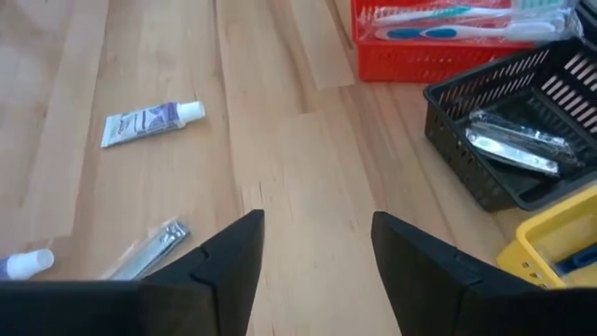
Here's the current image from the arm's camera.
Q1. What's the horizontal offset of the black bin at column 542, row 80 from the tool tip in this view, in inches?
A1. It comes to 8.8 inches to the right.

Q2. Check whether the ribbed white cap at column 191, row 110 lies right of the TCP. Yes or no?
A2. No

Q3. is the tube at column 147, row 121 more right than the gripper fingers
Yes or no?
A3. No

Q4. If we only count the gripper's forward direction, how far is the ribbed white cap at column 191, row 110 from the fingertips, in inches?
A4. 7.4 inches from the fingertips.

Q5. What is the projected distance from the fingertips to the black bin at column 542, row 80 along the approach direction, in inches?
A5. 8.0 inches forward.

